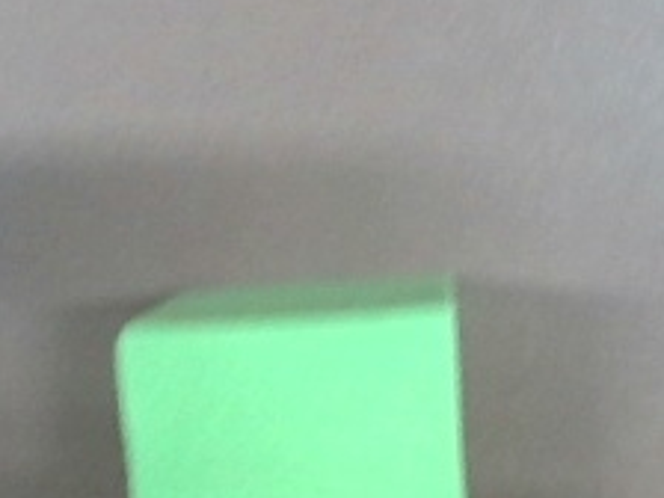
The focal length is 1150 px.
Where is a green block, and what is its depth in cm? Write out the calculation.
Location: (291, 413)
Edge pixels: (130, 472), (461, 451)
Span in pixels = √((461 - 130)² + (472 - 451)²) = 332 px
Actual span ≈ 5.8 cm
Distance = focal length × actual span / span in pixels = 1150 × 5.8 / 332 = 20.1 cm
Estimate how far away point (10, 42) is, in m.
0.253
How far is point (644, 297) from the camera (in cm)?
25.3
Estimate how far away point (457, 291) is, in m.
0.255
